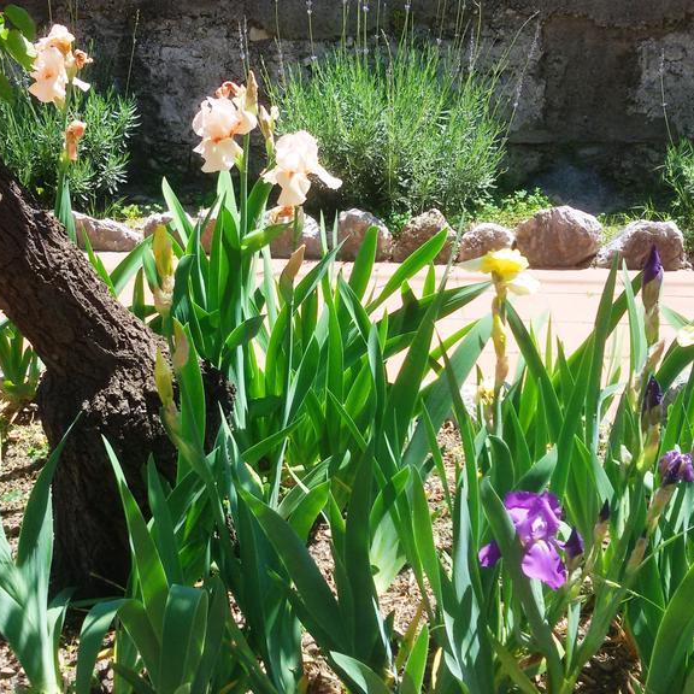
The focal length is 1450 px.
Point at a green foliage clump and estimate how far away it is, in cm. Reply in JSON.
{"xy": [400, 127], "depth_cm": 456.3}
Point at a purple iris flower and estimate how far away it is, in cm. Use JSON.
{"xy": [533, 536], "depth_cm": 187.8}
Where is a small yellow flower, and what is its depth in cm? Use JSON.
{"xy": [506, 270], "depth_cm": 192.5}
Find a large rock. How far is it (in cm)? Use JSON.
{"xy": [642, 243], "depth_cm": 440.4}
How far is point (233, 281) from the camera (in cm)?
254.3
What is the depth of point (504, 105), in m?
5.22
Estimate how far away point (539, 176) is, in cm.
527.1
